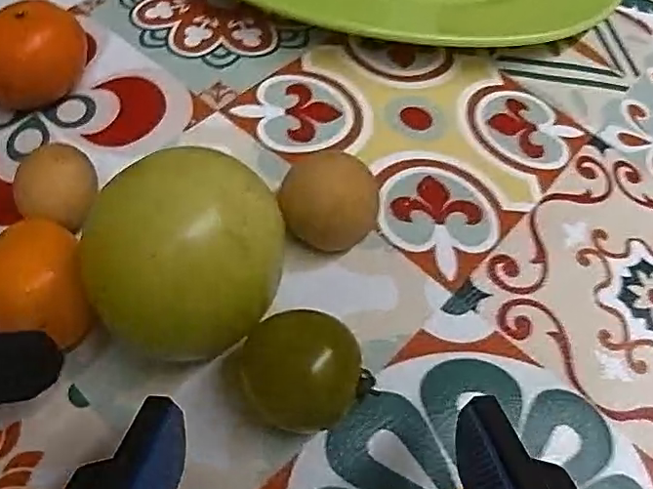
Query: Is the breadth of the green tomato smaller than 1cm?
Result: Nope.
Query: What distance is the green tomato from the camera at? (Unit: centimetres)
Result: 12.7
